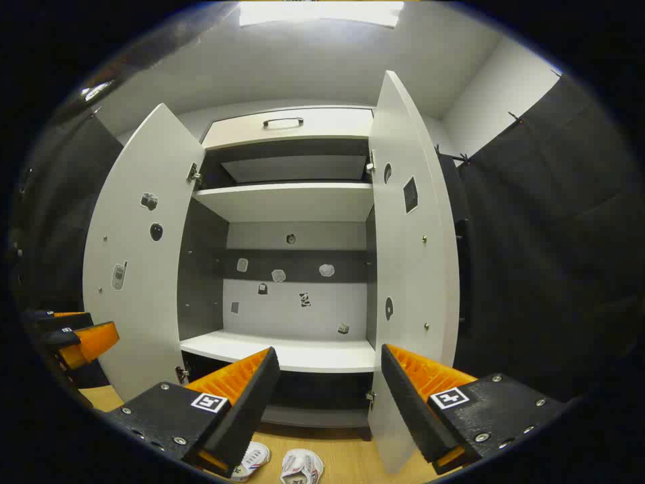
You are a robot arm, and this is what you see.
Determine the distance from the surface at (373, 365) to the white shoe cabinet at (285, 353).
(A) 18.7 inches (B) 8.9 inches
B
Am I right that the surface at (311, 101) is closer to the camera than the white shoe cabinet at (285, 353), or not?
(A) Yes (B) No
B
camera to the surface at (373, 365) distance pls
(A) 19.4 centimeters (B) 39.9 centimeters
B
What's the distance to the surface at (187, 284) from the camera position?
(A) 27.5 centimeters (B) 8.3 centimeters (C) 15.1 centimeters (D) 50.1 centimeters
D
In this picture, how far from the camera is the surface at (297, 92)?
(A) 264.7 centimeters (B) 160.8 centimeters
B
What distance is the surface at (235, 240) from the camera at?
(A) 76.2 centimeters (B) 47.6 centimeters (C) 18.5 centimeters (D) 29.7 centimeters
A
